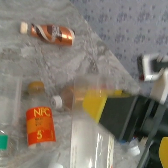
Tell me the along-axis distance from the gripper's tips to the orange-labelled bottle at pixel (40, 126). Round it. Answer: roughly 20 cm
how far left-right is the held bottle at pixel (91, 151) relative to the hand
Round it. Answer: 2 cm right
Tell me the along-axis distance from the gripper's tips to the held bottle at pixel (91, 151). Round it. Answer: roughly 11 cm
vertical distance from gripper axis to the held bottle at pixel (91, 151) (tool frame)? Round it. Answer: 13 cm down
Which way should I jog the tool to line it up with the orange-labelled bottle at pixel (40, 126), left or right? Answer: left
